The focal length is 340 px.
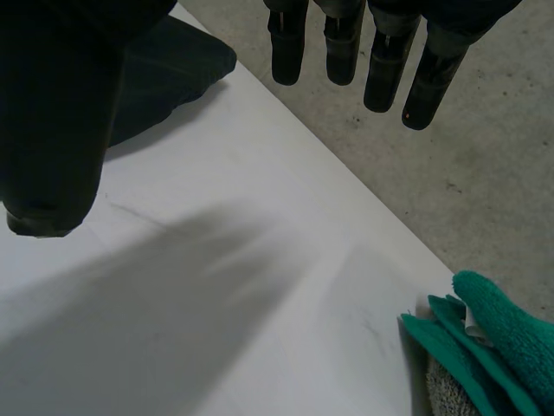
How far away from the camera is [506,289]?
23.34 inches

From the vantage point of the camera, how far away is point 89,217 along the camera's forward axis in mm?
193

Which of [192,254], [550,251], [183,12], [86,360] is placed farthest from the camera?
[183,12]

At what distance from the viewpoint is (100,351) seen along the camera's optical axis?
14.7 cm

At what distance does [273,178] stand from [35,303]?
0.275 metres

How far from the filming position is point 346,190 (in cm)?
54.8

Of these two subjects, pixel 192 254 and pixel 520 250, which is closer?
pixel 192 254

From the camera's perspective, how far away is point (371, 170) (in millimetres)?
648

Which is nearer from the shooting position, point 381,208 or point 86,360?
point 86,360

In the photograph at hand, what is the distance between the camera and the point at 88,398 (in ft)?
0.436

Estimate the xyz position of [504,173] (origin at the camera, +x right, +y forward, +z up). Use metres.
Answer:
(0.380, 0.558, 0.052)

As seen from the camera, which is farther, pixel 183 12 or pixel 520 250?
pixel 183 12

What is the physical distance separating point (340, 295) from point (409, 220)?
0.391m

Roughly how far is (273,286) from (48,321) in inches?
5.76

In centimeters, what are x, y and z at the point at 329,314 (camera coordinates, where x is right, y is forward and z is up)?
(4.4, 27.3, -8.7)

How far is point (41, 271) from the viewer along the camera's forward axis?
15.5 centimetres

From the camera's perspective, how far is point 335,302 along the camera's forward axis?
0.291 m

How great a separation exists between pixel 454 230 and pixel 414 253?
0.118 meters

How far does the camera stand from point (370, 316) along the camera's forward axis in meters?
0.311

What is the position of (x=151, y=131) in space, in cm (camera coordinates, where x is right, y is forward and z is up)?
(-10.7, 29.5, 6.4)

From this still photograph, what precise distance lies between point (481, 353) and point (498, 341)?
20 mm

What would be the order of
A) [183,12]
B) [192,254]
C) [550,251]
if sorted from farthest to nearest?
[183,12] → [550,251] → [192,254]

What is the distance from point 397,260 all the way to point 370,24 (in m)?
0.413
